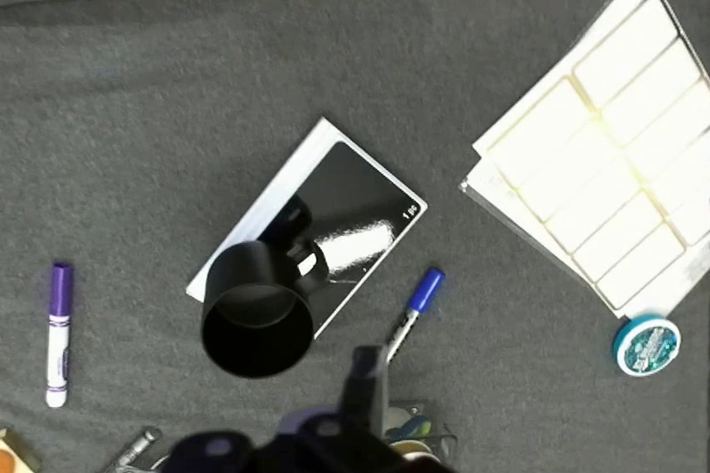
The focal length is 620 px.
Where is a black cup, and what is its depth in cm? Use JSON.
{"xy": [245, 268], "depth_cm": 47.1}
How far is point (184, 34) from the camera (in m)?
0.465
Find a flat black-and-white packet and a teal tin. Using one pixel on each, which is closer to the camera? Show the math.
Flat black-and-white packet: pixel (349, 189), depth ≈ 54.5 cm
Teal tin: pixel (646, 347), depth ≈ 74.5 cm
Depths: 54.5 < 74.5
Answer: flat black-and-white packet
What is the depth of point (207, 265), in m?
0.545
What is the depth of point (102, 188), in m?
0.498
